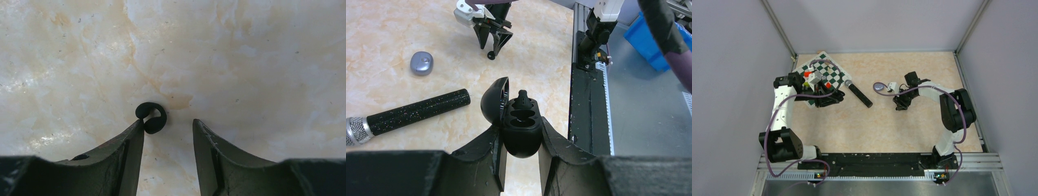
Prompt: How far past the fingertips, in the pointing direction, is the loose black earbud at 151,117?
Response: Around 0.007 m

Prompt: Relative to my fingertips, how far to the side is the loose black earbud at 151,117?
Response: 0.014 m left

